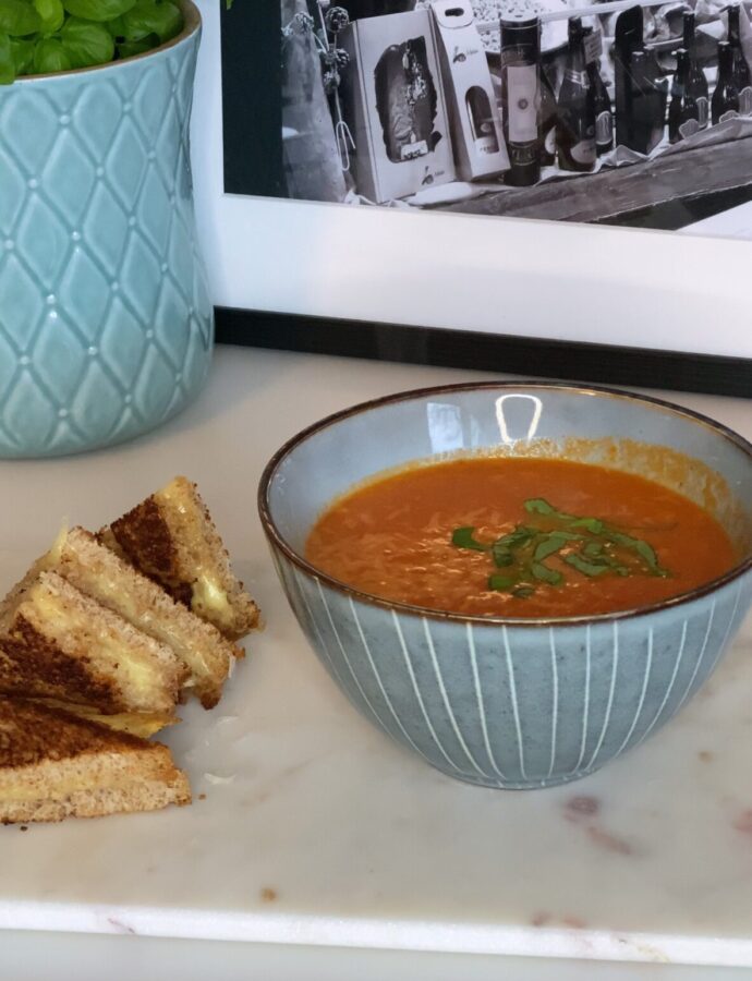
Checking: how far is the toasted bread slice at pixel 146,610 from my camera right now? Roughly 0.637 m
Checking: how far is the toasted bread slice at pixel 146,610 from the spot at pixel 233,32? Roughly 0.265 m
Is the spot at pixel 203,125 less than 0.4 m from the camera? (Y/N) N
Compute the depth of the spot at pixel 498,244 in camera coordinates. Roughly 0.811 m
